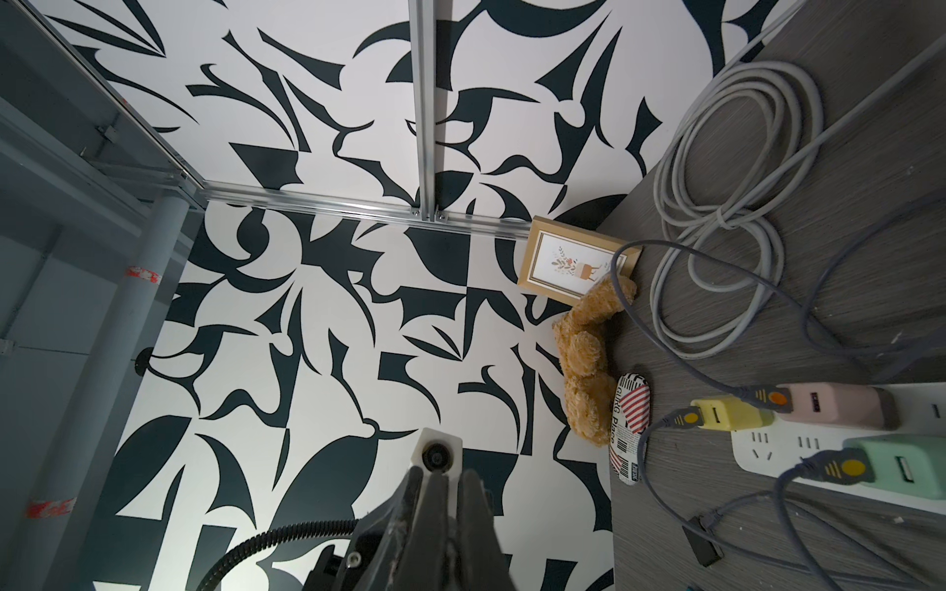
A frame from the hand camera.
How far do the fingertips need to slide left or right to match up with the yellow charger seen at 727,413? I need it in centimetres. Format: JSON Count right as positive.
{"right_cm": 24.1}
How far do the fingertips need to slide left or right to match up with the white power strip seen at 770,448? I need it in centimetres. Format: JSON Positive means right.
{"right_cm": 28.5}
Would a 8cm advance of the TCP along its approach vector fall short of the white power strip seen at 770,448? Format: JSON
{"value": true}
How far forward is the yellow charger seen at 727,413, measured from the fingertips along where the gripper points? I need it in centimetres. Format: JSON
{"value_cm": 16.1}
